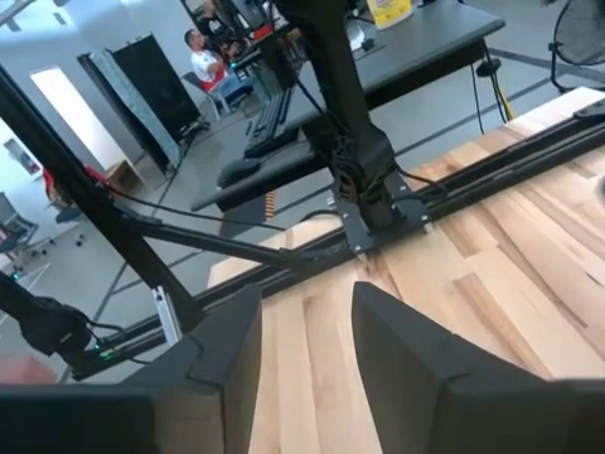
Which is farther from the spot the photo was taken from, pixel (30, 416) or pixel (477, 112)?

Pixel (477, 112).

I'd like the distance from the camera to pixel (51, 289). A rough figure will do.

4.0 m.

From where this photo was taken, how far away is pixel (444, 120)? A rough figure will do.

2.9 m.

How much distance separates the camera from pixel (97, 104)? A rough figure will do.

5.2 m.

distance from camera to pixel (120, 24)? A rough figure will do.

5.1 m.

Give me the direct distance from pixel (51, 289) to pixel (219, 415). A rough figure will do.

4.7 m.

